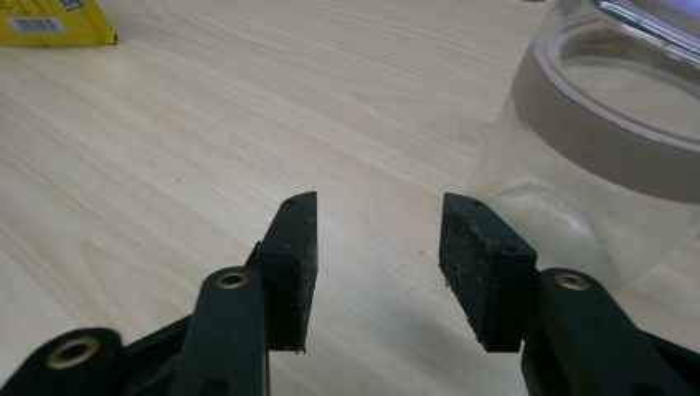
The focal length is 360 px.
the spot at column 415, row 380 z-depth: 137mm
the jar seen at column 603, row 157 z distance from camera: 99mm
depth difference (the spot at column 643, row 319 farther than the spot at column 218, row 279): 88mm
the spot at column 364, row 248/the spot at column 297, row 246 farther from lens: the spot at column 364, row 248
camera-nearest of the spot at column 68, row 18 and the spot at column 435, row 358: the spot at column 435, row 358
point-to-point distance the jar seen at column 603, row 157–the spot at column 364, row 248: 104mm
